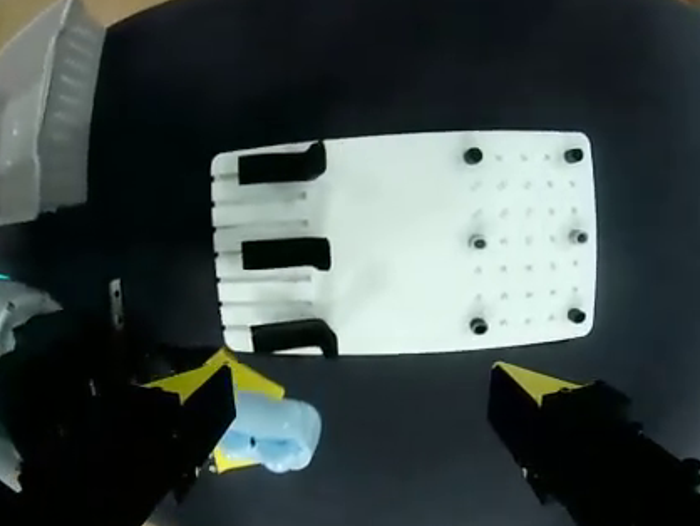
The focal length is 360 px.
Give me the width of the white board, please. Answer in a sentence. I'd estimate 159 millimetres.
the depth at the white board? Answer in a sentence. The camera is 248 millimetres from the white board.
